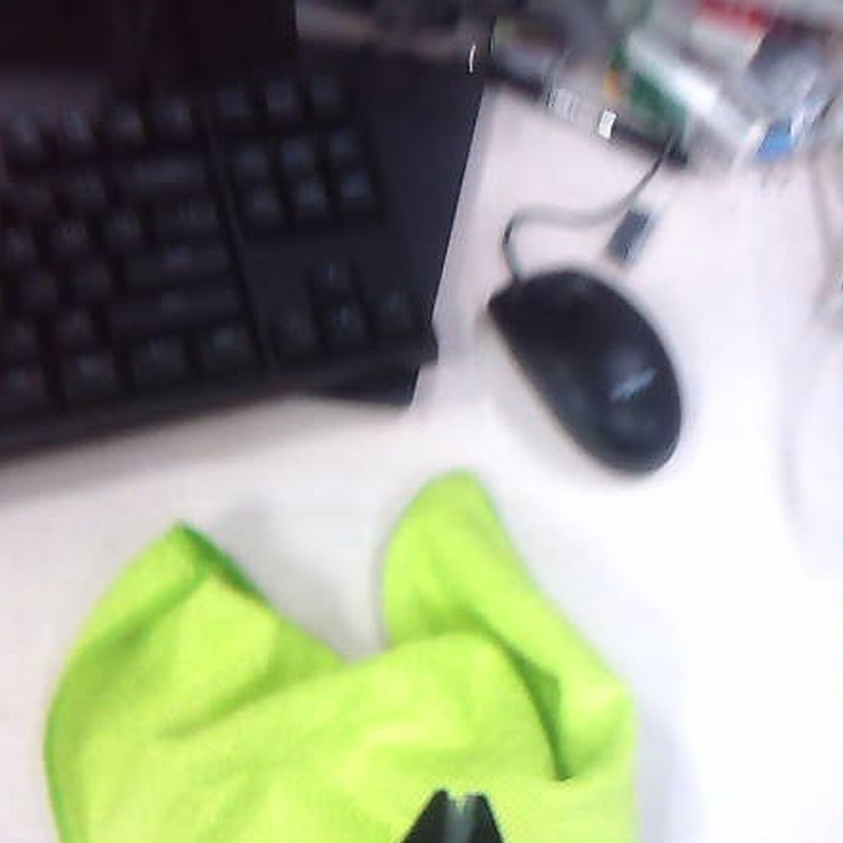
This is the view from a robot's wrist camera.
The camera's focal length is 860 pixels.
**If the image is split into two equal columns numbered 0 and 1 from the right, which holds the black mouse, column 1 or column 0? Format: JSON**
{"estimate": "column 0"}

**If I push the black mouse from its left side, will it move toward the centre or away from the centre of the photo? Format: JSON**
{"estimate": "away from the centre"}

